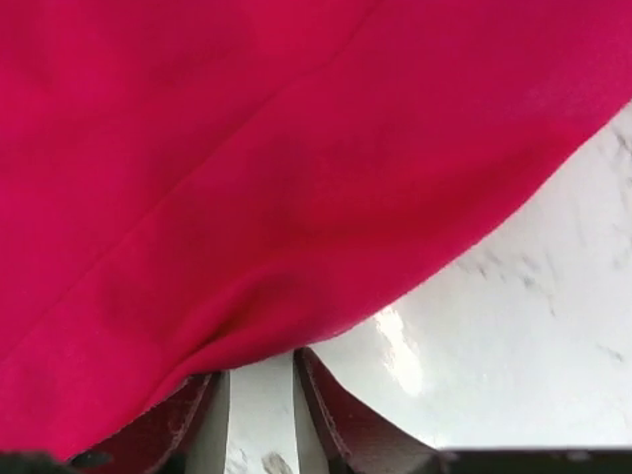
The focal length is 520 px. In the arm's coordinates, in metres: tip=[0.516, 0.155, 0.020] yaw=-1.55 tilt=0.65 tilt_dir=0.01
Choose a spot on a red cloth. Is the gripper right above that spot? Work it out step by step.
Red cloth: at (128, 177)
Where the gripper would land: (259, 357)
Offset right in the picture ≈ -0.034 m
Offset up in the picture ≈ 0.051 m
Picture right, in the arm's axes = (cos(yaw), sin(yaw)) = (cos(-1.55), sin(-1.55)) = (0.021, -1.000)
Picture up, in the arm's axes = (-sin(yaw), cos(yaw)) = (1.000, 0.021)
Move = offset right · picture right + offset up · picture up = -0.034 · (0.021, -1.000) + 0.051 · (1.000, 0.021) = (0.050, 0.035) m
Goal = tip + move = (0.516, 0.155) + (0.050, 0.035) = (0.566, 0.190) m
Distance to move = √(0.050² + 0.035²) = 0.061 m
Lined up (within 0.02 m)? 0.061 ≥ 0.02, so no
